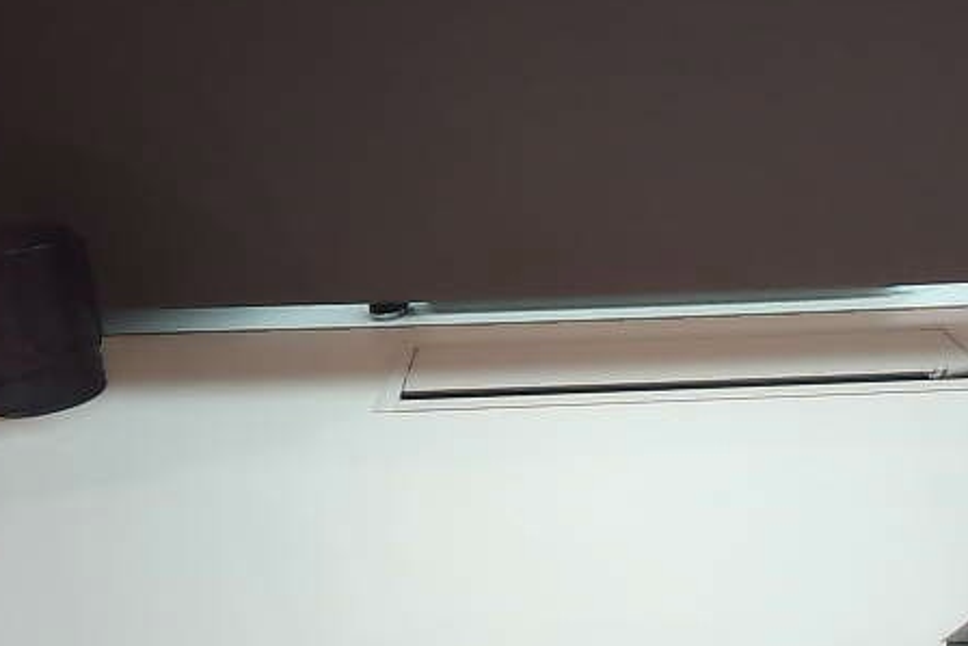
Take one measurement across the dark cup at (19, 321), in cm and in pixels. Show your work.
Real size ≈ 10.4 cm
Endpoints: (2, 230), (37, 413)
Size in the image = √((37 − 2)² + (413 − 230)²) = 186 px
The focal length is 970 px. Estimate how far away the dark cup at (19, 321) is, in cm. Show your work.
Depth = focal length × real size / size in the image = 970 × 10.4 / 186 = 54.2 cm
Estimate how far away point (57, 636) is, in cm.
38.0
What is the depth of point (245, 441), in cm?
53.4
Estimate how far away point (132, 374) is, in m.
0.620
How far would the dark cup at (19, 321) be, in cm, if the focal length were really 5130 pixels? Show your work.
Depth = focal length × real size / size in the image = 5130 × 10.4 / 186 = 286.8 cm
